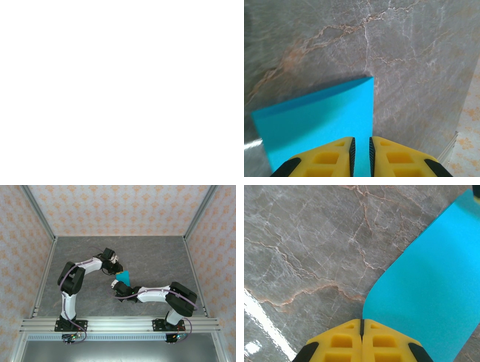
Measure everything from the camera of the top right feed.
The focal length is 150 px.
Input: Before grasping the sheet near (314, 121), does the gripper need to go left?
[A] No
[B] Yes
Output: B
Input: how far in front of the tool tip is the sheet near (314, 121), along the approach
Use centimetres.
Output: 1.4 centimetres
